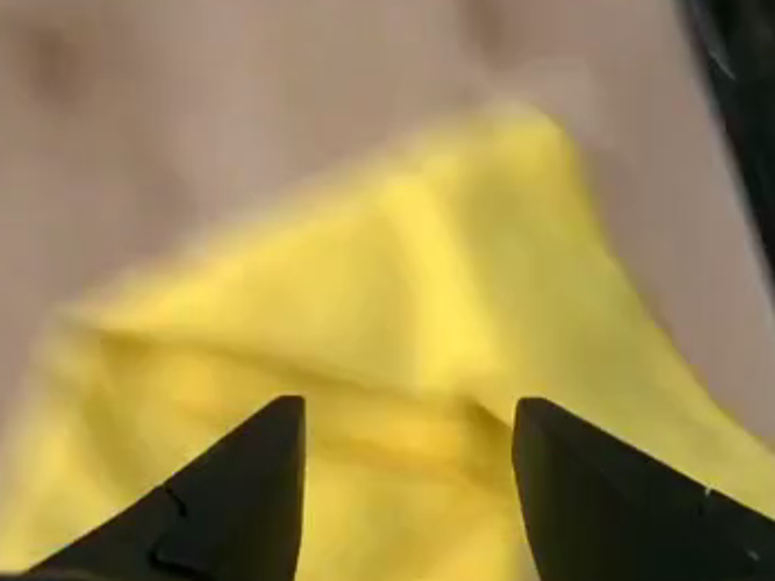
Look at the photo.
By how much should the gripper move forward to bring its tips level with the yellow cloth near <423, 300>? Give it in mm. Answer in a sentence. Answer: The along-axis distance from the fingertips to the yellow cloth near <423, 300> works out to 133 millimetres.
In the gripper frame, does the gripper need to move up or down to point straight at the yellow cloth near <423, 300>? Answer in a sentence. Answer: For pointing at the yellow cloth near <423, 300>, the required vertical shift in the tool frame is down.
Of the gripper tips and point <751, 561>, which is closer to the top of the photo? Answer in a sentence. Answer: The gripper tips are nearer the top of the photo than point <751, 561>.
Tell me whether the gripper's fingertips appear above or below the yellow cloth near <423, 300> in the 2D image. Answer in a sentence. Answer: In the 2D image, the gripper's fingertips are below the yellow cloth near <423, 300>.
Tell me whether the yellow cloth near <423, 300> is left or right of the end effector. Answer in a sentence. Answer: The yellow cloth near <423, 300> lies to the gripper's right.
